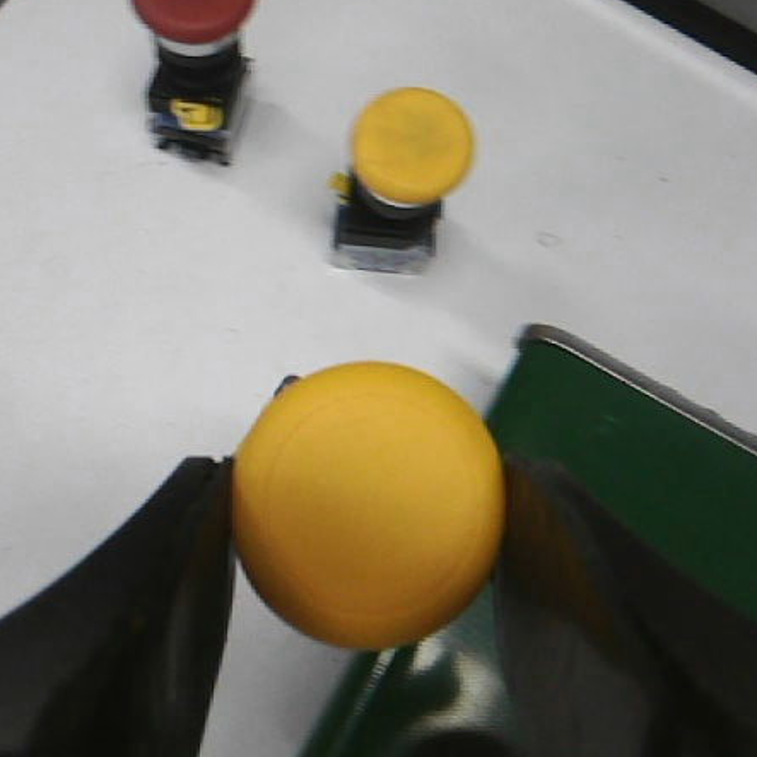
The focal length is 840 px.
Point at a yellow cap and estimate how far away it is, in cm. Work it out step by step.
Position in the image: (414, 137)
Edge pixels: (352, 146), (472, 146)
Apparent span = 472 − 352 = 120 px
Actual span ≈ 3.6 cm
Depth = focal length × actual span ÷ apparent span = 840 × 3.6 ÷ 120 = 25.2 cm
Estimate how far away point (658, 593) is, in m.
0.085
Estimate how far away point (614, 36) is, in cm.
35.8
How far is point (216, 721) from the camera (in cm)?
26.4
